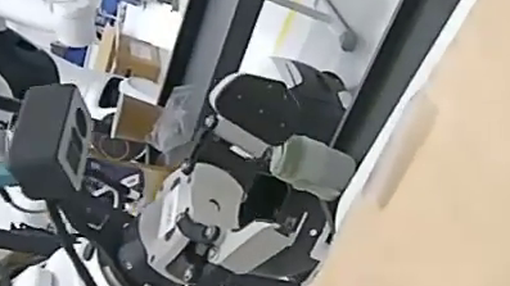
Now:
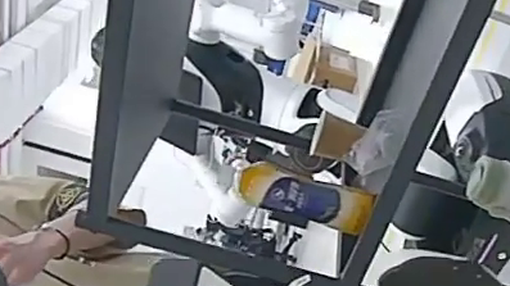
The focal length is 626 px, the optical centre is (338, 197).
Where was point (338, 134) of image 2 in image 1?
[139, 116]
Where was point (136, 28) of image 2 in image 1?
out of view
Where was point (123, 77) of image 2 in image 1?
out of view
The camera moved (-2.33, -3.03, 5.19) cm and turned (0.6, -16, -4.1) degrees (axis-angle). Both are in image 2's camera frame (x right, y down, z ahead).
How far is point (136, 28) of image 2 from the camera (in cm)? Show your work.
Match in image 1: out of view, so can't triangulate
Depth ≈ 60.6 cm
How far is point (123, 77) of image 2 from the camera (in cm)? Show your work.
Match in image 1: out of view, so can't triangulate
Depth ≈ 61.1 cm
